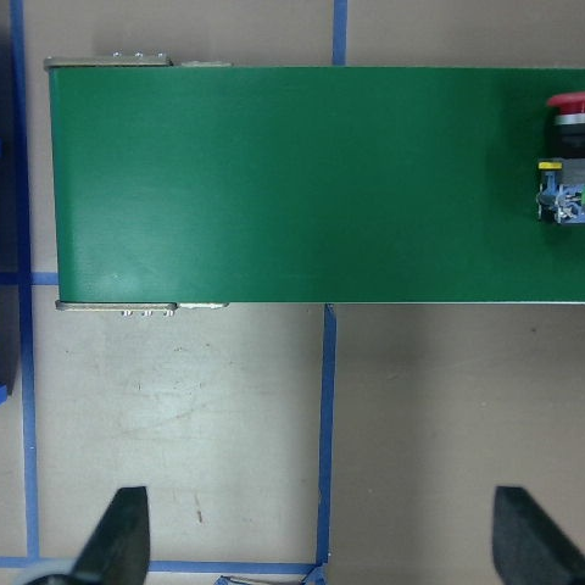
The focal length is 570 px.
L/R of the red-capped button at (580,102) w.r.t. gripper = Right.
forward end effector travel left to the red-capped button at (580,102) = 8.1 inches.
